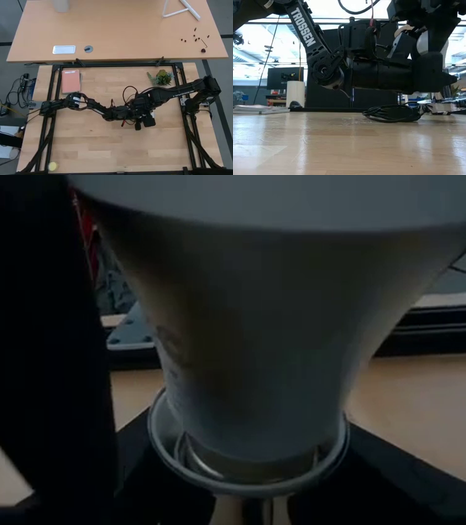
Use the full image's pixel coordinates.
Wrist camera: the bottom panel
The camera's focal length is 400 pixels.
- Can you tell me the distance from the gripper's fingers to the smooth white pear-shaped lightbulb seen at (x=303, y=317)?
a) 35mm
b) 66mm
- b
